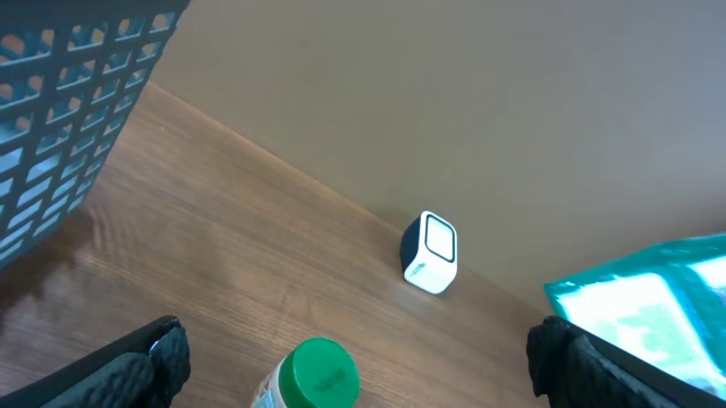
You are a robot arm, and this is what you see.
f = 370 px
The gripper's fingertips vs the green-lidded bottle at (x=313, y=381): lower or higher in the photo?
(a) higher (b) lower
(a) higher
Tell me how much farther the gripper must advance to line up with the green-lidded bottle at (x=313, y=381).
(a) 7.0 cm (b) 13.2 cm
(a) 7.0 cm
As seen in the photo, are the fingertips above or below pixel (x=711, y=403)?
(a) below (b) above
(b) above
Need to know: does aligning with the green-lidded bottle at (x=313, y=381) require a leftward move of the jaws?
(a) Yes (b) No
(a) Yes
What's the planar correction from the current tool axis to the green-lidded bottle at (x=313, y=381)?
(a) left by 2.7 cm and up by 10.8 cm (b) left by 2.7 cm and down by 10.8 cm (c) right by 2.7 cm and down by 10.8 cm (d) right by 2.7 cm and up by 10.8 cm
(b) left by 2.7 cm and down by 10.8 cm
